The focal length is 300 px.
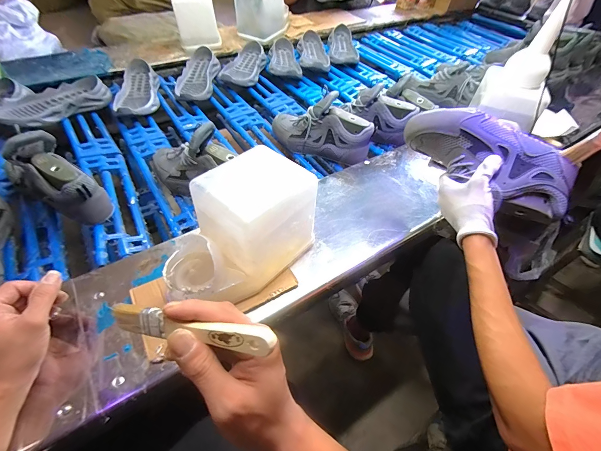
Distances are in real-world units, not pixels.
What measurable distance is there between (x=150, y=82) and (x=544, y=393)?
1.098 meters

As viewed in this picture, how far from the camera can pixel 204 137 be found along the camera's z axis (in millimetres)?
593

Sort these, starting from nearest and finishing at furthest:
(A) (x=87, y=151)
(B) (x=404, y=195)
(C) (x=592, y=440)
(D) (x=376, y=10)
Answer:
(C) (x=592, y=440) → (B) (x=404, y=195) → (A) (x=87, y=151) → (D) (x=376, y=10)

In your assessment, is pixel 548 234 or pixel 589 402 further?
pixel 548 234

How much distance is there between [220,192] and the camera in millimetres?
408

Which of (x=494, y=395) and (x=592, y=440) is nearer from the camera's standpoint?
(x=592, y=440)

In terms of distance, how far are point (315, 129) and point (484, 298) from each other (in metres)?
0.520

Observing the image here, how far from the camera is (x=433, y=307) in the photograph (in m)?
0.630

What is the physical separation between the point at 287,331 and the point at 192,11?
4.006 ft

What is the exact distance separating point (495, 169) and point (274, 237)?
0.358 metres

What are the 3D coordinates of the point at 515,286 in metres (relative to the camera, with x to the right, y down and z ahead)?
(0.854, 0.243, 1.191)

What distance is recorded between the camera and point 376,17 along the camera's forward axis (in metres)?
1.448

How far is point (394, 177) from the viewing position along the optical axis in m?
0.707

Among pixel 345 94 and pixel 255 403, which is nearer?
pixel 255 403

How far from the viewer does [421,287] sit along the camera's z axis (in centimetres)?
66.4

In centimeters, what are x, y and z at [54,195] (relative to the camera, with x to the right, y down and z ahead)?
(-42.2, -5.2, 51.7)

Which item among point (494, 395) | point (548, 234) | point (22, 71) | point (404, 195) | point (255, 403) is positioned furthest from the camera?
point (548, 234)

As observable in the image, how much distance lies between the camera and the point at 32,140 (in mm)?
533

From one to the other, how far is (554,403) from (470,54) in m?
1.433

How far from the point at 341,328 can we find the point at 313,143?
29.00 inches

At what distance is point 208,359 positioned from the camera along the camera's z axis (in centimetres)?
23.8

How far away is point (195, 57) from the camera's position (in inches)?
40.44

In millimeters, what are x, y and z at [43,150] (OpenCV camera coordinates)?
(-485, -141, 568)
